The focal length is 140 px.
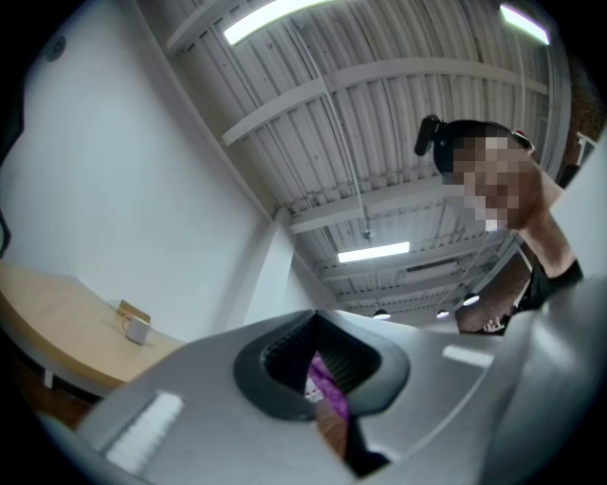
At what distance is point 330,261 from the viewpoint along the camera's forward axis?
345.4cm

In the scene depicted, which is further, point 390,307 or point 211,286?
point 390,307

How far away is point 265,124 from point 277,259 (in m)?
1.738

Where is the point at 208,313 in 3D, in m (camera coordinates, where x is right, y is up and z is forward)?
(-0.939, -0.664, 1.057)

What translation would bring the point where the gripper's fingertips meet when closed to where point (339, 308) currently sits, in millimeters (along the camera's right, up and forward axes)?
(945, -2265, 4451)

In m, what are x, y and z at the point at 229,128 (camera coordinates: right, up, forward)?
(-1.071, 1.471, 1.428)

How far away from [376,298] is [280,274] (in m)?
3.471

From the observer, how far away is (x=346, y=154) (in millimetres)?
1663

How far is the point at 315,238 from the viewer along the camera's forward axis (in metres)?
2.888

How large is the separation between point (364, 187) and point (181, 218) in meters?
2.245

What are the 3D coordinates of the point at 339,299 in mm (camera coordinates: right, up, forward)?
(924, -1965, 4482)

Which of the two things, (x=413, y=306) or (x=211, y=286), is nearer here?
(x=211, y=286)

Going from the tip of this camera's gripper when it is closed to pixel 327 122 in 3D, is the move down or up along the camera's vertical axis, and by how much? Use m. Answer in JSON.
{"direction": "up", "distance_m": 1.443}

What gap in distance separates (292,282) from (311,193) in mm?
1568

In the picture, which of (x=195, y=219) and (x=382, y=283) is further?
(x=382, y=283)

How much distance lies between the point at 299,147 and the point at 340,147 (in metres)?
0.531

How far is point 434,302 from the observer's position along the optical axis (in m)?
3.526

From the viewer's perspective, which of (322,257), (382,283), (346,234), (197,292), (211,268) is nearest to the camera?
(197,292)

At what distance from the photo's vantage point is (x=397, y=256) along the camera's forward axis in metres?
3.116

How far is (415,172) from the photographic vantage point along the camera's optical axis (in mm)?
1676

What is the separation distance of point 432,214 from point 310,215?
86.71 inches

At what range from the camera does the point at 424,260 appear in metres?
2.776

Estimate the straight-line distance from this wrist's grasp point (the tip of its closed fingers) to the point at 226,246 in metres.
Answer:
1.598

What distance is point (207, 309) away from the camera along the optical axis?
3.475 feet

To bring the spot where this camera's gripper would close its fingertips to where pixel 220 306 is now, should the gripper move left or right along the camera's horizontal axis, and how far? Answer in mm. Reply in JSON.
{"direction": "left", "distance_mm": 896}

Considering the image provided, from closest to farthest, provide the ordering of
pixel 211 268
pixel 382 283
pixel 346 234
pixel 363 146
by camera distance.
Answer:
pixel 211 268
pixel 363 146
pixel 346 234
pixel 382 283

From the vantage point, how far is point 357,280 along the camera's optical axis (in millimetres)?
3933
